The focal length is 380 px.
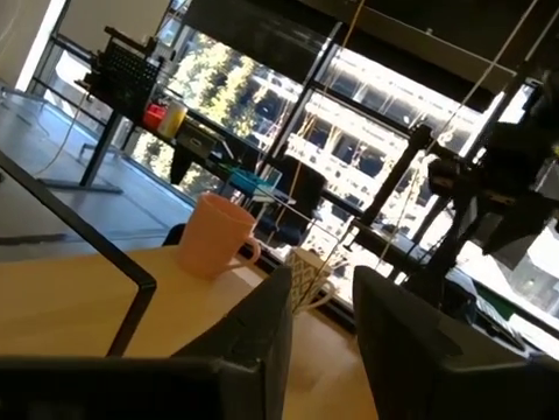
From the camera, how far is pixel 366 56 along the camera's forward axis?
297.4 centimetres

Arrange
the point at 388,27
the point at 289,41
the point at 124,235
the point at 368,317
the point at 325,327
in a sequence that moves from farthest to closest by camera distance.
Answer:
the point at 289,41 > the point at 388,27 > the point at 124,235 > the point at 325,327 > the point at 368,317

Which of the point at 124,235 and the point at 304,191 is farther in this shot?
the point at 304,191

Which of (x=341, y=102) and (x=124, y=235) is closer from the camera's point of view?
(x=124, y=235)

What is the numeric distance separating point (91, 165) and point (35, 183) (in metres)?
2.966

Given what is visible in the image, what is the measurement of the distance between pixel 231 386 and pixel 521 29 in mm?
3301

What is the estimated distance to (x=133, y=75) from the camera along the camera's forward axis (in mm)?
2082

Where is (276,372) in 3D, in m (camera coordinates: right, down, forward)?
(-0.001, 0.030, 0.069)

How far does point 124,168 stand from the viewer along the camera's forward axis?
373.3 centimetres

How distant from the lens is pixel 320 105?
3.139 meters

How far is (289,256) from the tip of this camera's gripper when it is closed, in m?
0.565

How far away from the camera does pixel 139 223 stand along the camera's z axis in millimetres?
2851

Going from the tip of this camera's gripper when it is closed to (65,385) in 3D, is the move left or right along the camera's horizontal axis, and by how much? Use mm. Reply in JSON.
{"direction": "left", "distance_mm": 32}

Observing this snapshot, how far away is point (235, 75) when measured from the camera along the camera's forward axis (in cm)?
334.4

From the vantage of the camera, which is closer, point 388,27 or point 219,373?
point 219,373

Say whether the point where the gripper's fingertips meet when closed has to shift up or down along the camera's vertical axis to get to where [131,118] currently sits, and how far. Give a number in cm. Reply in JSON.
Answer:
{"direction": "up", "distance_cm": 52.6}

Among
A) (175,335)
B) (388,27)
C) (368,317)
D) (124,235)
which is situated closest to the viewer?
(368,317)

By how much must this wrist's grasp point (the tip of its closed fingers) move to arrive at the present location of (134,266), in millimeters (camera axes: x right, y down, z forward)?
(-79, 6, 65)

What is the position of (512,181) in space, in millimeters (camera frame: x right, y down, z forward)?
(267, -33, 424)

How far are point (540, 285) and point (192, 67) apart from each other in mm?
3407

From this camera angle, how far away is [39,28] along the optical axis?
3419 mm

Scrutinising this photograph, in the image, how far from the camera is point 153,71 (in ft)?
6.751

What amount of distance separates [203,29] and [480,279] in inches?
123.99

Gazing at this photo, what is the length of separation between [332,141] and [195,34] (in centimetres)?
159.4

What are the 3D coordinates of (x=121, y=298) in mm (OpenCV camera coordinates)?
(-158, 88, 379)

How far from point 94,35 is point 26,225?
7.207 feet

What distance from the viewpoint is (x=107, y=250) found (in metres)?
0.178
